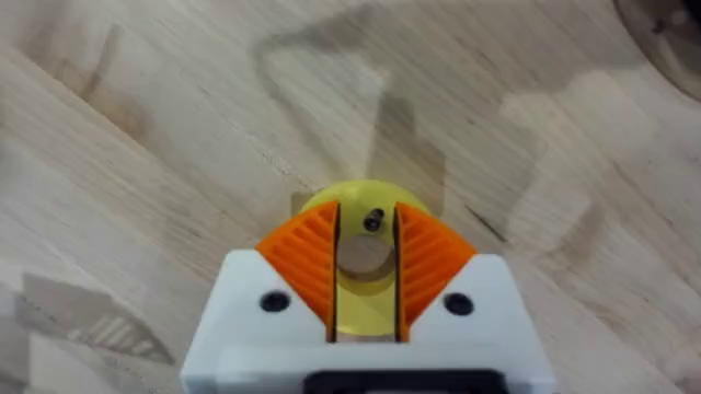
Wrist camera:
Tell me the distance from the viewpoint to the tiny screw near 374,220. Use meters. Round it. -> about 0.21 meters
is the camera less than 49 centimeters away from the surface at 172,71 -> yes
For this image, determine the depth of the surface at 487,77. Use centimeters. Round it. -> about 20 centimeters
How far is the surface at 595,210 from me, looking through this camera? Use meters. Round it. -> about 0.22 meters
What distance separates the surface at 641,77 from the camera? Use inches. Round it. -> about 8 inches
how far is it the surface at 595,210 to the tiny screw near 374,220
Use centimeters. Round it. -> about 12 centimeters
